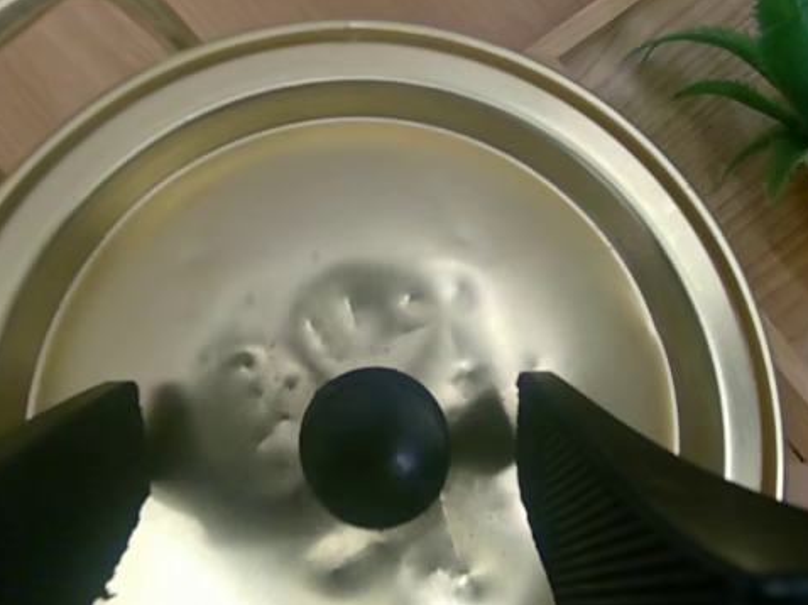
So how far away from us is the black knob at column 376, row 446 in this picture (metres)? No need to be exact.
about 0.10 m
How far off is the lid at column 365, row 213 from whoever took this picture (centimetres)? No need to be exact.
about 14 cm
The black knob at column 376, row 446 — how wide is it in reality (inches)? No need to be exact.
about 1 in
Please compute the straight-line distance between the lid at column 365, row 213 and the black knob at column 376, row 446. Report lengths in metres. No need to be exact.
about 0.05 m
